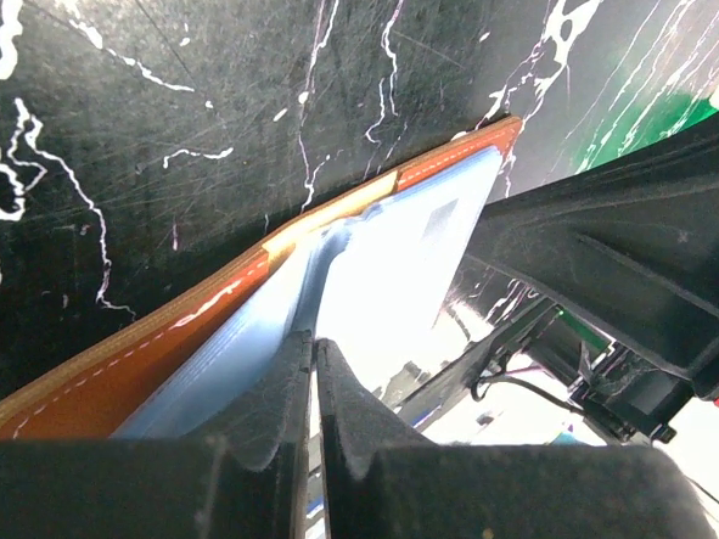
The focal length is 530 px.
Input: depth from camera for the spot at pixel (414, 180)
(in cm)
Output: Approx. 14cm
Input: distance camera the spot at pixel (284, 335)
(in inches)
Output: Approx. 5in
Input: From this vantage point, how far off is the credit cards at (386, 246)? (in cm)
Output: Approx. 14cm
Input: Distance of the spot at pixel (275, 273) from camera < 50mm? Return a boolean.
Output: False
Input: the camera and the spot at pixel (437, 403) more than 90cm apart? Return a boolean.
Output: False
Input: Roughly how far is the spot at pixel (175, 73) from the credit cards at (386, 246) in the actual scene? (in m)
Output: Approx. 0.08m
